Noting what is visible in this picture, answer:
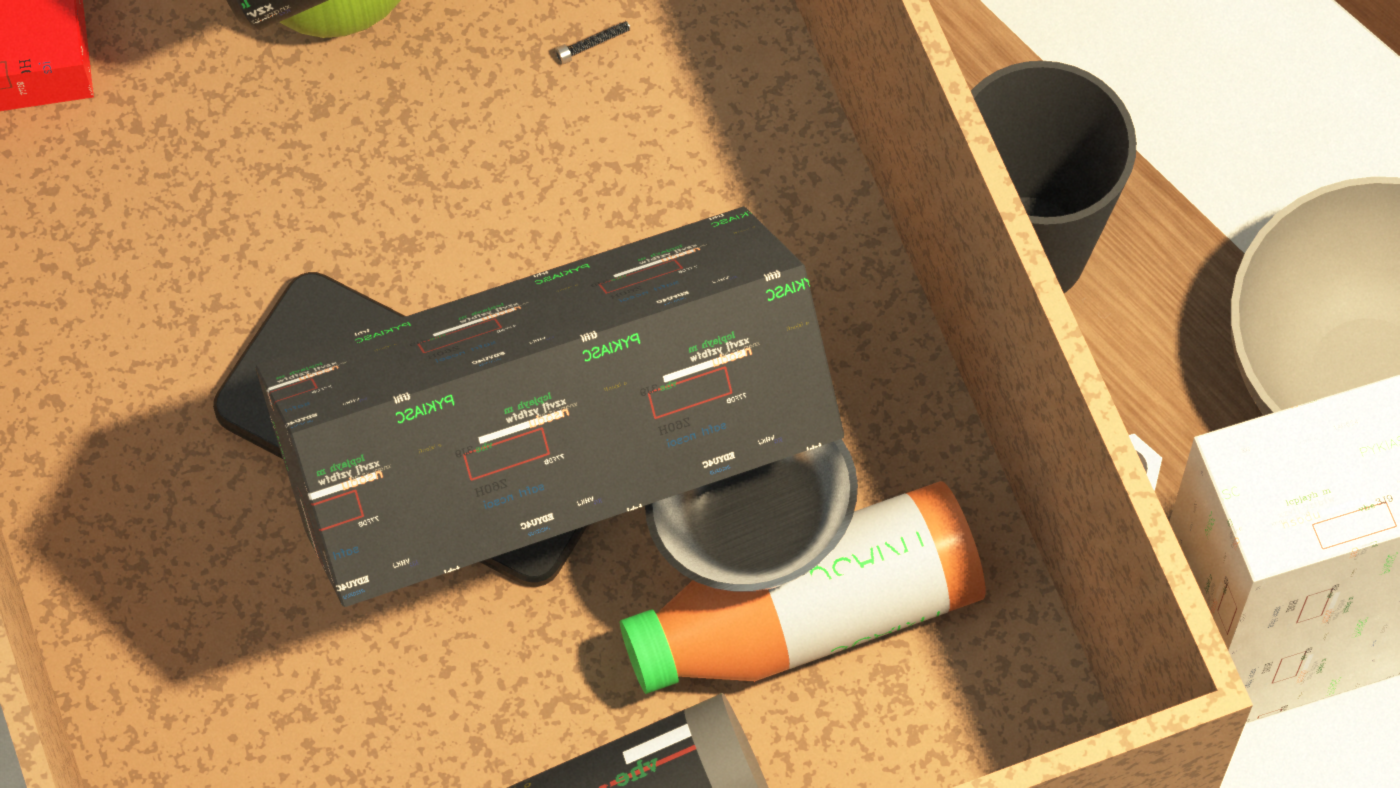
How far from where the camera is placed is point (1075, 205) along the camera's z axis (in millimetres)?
1513

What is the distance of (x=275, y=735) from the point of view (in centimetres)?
143.7

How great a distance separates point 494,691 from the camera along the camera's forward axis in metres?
1.443

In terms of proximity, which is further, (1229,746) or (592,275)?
(592,275)

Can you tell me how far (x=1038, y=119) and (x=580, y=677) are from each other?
28.7 centimetres

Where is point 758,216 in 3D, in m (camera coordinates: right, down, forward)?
(0.024, -0.073, 1.526)

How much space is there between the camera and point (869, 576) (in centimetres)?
141.1

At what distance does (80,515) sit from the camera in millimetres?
1474

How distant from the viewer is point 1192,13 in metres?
1.567

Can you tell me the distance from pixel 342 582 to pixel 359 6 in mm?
287

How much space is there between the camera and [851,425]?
4.882 feet

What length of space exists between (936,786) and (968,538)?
0.097m

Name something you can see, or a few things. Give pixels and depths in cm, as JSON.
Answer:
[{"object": "bowl", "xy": [759, 521], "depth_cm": 141.9}, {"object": "box", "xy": [551, 403], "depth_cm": 133.7}]

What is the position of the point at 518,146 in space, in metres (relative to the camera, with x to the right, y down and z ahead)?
(-0.075, -0.103, 1.540)

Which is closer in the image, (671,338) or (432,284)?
(671,338)

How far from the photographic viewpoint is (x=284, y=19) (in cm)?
146.2

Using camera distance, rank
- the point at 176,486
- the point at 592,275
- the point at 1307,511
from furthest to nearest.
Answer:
the point at 176,486 > the point at 592,275 > the point at 1307,511

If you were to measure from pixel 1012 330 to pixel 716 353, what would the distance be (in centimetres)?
11.6
